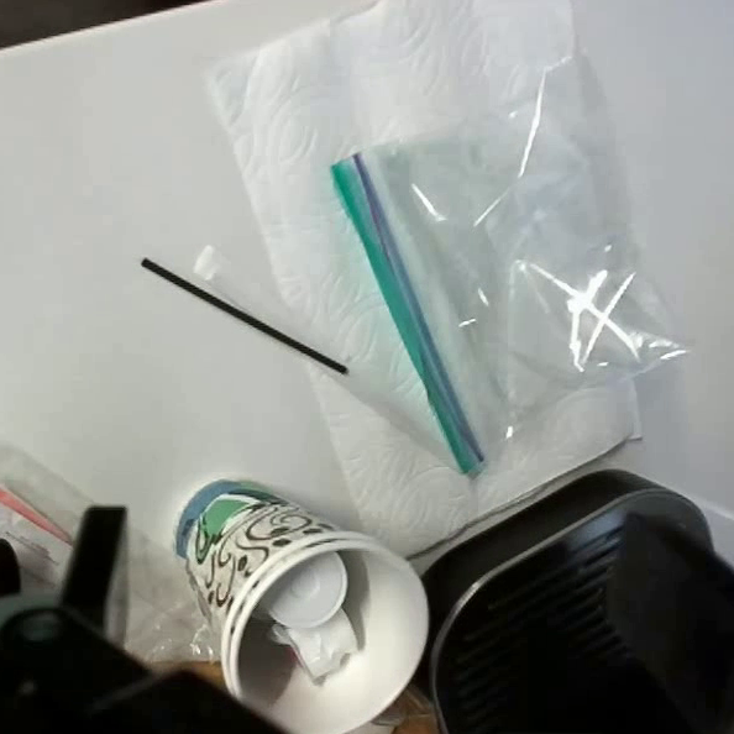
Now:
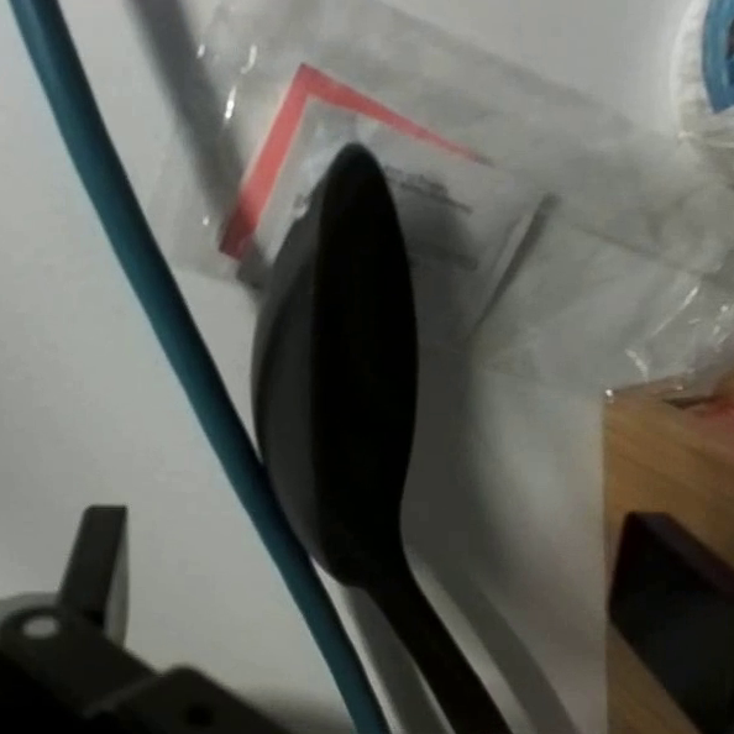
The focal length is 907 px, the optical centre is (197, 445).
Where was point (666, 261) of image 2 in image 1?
[157, 606]
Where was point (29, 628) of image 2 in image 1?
on the gripper
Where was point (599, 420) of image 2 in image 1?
hidden
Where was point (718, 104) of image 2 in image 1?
[177, 550]
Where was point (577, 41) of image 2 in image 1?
[129, 501]
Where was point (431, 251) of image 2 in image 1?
[35, 579]
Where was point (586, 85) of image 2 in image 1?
[130, 520]
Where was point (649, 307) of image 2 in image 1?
[143, 625]
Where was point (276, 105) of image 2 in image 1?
out of view
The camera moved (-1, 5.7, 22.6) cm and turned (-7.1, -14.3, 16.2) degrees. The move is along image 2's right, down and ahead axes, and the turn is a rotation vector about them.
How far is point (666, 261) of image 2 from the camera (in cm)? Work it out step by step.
Match in image 1: (157, 606)
Lens distortion: small
Without the rotation = (157, 606) rotated by (7.1, 14.3, -16.2) degrees = (414, 468)
Disparity in x = 414 - 666 = -252 px
Pixels from centre = 414 - 197 = 217 px
Depth = (focal length * move right - pixels from centre * move ahead) / disparity = (907 * (-1) - 217 * 22.6) / (-252) = (-907 - 4904.2) / (-252) = -5811.2 / (-252) = 23.1 cm
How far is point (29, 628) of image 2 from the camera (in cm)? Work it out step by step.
Match in image 1: it moves with the camera, so can't triangulate
Depth ≈ 11.5 cm
